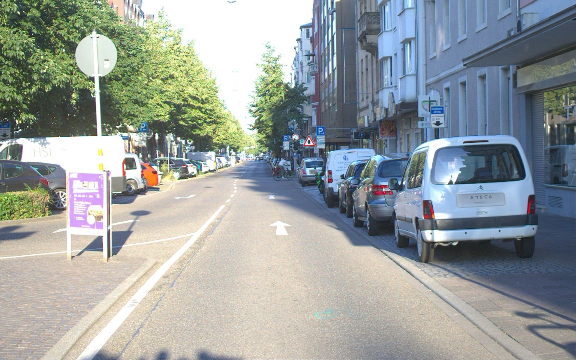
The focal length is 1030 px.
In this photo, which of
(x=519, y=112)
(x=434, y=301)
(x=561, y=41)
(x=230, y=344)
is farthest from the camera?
(x=519, y=112)

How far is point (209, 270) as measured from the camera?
1436 centimetres

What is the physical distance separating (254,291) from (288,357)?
409 centimetres

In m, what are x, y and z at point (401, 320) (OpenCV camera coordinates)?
(1.12, 1.39, 10.00)

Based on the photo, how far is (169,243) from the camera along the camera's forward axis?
61.6ft

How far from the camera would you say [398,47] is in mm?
50450

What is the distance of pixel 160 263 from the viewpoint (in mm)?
14475

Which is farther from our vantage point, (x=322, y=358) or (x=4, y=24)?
(x=4, y=24)

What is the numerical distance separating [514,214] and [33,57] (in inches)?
705

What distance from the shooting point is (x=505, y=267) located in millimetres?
14160

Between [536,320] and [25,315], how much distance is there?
193 inches

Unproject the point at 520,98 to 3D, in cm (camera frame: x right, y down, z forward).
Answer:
(637, -211, 2798)

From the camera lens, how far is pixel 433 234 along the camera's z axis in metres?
14.4

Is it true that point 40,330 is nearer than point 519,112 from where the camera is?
Yes

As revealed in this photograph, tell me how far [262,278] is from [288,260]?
2.34 metres

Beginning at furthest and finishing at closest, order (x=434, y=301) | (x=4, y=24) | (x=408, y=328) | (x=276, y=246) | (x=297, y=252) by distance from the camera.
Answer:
1. (x=4, y=24)
2. (x=276, y=246)
3. (x=297, y=252)
4. (x=434, y=301)
5. (x=408, y=328)

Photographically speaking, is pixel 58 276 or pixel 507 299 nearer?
pixel 507 299

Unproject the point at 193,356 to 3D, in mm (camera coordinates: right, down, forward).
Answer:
(-732, 1414, 8118)

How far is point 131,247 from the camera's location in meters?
17.9

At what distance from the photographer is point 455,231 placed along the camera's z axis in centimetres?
1433

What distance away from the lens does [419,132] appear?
45.1 m

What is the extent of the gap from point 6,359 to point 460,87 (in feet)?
96.1

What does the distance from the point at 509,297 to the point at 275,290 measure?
8.90ft
